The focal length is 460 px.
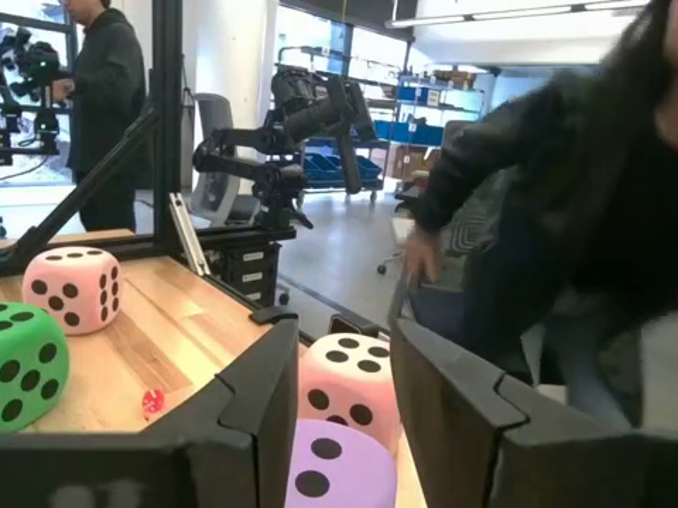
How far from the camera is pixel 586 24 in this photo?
4547mm

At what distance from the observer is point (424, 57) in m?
4.904

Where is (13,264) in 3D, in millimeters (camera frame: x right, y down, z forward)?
(-457, 15, 607)

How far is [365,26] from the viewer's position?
465.5 cm

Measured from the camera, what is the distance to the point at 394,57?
15.881ft

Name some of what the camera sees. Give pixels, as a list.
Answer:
- person (588, 212)

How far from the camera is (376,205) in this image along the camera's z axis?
5.249 meters

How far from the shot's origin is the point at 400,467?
359 mm

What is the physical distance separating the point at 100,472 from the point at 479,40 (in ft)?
17.868

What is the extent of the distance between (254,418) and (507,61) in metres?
5.427

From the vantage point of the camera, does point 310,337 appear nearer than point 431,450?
No

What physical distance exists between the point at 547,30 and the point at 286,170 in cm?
480.9

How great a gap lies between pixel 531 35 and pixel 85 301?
17.227ft

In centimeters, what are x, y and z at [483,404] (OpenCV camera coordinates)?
(2.1, 2.2, 6.7)

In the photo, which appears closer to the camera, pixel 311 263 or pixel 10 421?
pixel 10 421

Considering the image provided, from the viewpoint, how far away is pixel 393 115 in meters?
4.967

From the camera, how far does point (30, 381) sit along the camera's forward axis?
0.333 m

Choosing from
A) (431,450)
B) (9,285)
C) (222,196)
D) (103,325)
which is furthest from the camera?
(222,196)
